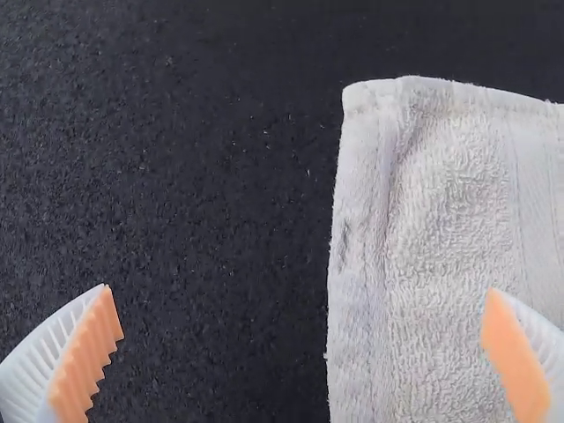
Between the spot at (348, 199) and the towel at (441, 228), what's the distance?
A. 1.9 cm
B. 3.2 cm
B.

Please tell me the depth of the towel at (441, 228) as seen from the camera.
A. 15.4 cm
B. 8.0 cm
A.

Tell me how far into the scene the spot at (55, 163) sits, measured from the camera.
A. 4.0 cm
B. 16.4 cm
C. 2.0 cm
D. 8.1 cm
B.

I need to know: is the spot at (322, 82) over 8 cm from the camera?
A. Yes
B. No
A.

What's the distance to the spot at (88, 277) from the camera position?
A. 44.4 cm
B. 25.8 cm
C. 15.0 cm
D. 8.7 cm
C.

